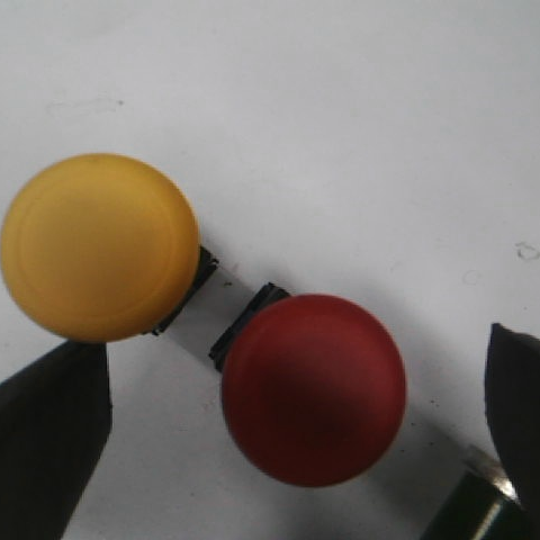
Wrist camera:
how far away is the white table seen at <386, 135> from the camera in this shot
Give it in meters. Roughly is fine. 0.20 meters
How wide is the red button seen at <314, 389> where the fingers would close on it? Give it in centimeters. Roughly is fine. 4 centimeters
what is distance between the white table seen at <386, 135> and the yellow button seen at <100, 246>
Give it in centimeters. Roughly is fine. 12 centimeters
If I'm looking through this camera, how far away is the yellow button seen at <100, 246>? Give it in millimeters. 109 millimeters
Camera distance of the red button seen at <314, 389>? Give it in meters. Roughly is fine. 0.11 meters
